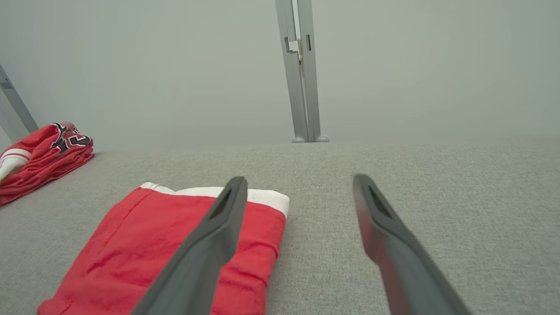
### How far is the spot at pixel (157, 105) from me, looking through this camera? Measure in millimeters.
I'd estimate 826 mm.

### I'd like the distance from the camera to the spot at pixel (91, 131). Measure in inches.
About 37.2 in from the camera.

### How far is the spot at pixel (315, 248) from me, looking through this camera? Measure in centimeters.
Maybe 24.0 cm.

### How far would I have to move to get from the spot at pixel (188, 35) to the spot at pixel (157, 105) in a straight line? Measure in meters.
approx 0.247 m

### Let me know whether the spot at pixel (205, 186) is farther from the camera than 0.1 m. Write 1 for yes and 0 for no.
1

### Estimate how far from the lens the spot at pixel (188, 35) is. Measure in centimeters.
The spot at pixel (188, 35) sits about 69.5 cm away.

